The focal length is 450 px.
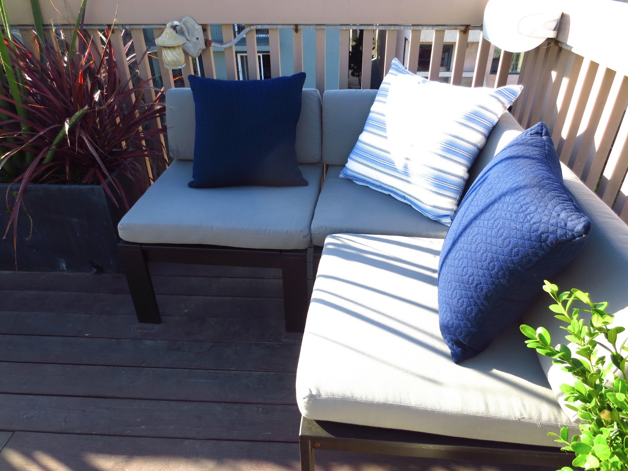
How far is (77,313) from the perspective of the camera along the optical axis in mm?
2008

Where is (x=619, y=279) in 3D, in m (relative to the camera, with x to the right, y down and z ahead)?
(0.63, 0.09, 0.93)

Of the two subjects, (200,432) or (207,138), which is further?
(207,138)

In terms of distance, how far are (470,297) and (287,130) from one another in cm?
112

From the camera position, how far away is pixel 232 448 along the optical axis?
1461 millimetres

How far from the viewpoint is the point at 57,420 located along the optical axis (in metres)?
1.56

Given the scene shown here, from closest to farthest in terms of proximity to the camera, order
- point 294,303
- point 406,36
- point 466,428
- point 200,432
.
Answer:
point 466,428 → point 200,432 → point 294,303 → point 406,36

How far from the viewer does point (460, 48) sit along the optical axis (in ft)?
7.26

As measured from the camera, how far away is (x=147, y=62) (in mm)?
2312

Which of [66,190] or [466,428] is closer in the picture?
[466,428]

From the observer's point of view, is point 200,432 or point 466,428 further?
point 200,432

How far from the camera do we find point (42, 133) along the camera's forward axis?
1.78 m

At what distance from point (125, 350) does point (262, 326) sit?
56 cm

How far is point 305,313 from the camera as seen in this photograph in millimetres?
1816

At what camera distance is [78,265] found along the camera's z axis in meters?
2.20

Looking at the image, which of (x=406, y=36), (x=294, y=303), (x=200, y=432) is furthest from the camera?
(x=406, y=36)

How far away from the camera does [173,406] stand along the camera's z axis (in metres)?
1.59

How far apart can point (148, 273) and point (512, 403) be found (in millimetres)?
1401

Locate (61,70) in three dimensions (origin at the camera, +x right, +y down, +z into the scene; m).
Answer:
(-1.08, -0.71, 1.93)

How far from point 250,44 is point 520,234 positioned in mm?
1805

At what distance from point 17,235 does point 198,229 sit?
1.07 metres

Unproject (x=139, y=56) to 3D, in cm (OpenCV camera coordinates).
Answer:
(-90, -92, 233)

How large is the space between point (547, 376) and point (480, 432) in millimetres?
206
